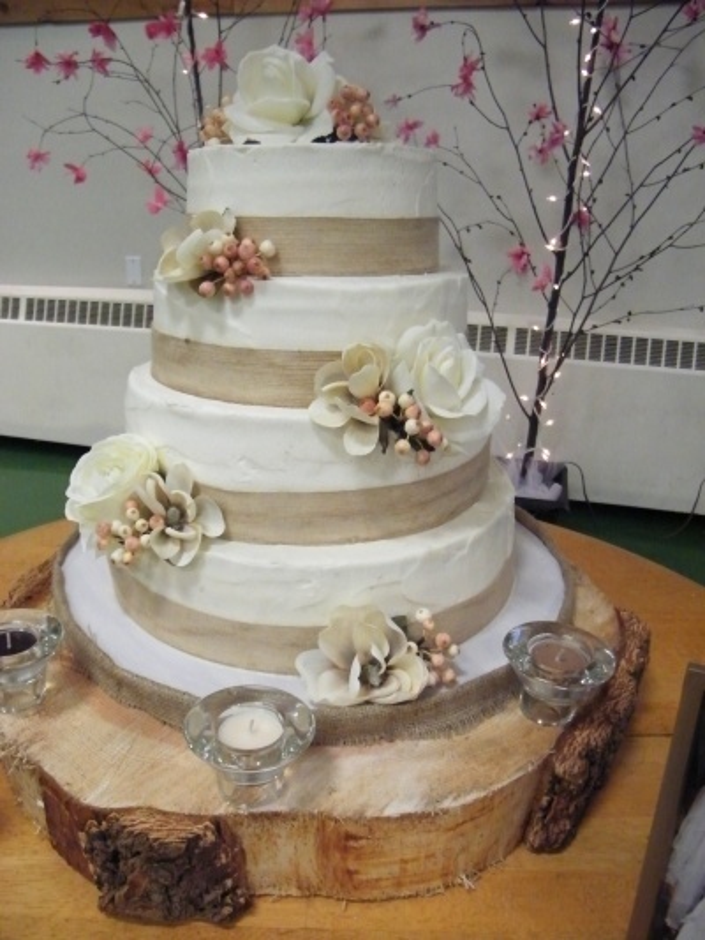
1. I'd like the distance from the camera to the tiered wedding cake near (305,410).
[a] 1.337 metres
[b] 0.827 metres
b
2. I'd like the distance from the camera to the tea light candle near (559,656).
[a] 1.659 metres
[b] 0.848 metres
b
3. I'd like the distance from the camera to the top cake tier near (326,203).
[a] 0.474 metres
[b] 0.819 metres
b
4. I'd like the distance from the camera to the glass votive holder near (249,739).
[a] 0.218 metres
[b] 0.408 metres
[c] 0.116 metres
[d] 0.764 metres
d
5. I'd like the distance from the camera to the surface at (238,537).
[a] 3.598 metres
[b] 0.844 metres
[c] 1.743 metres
b
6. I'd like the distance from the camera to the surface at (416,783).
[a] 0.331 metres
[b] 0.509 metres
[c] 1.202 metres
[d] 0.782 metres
d
